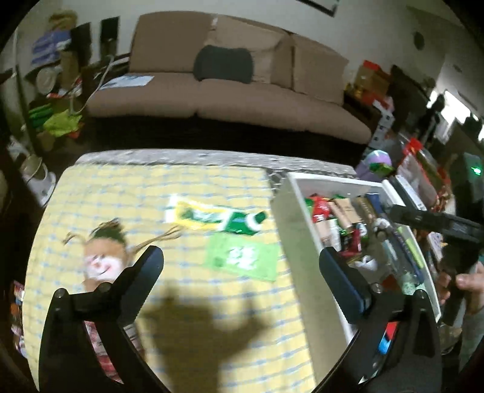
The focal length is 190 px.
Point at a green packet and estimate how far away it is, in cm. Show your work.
Position in the image: (236, 254)
Endpoints: (206, 247), (276, 264)
Apparent span = √((276 − 206)² + (264 − 247)²) = 72 px
Physical span ≈ 12.2 cm
Depth = focal length × physical span / apparent span = 190 × 12.2 / 72 = 32.2 cm
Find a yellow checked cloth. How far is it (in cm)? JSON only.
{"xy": [214, 330], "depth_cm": 21.1}
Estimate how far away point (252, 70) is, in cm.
104.9
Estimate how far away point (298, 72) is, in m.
1.170
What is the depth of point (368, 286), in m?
0.064
